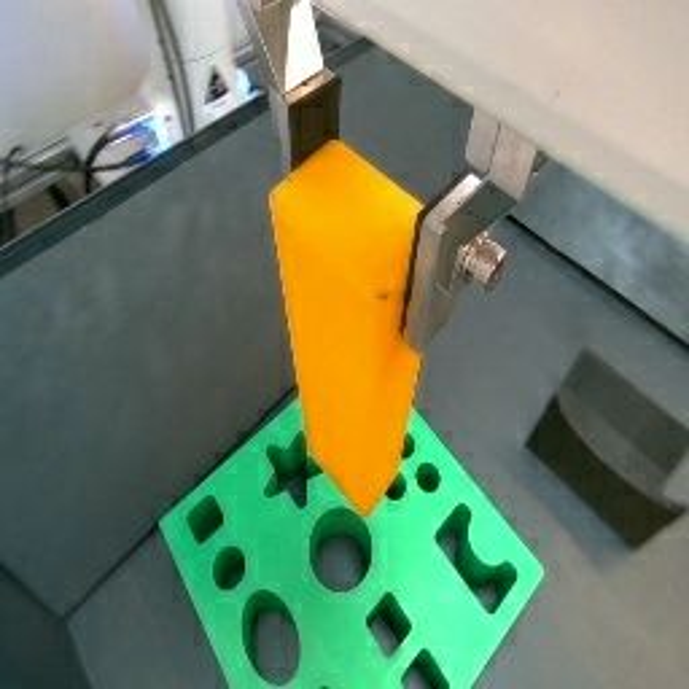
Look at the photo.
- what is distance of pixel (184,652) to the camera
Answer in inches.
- 14.0 inches
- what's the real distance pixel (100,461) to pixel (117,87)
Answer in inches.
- 23.9 inches
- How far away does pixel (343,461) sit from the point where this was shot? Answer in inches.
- 8.6 inches
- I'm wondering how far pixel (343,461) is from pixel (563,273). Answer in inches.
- 18.6 inches
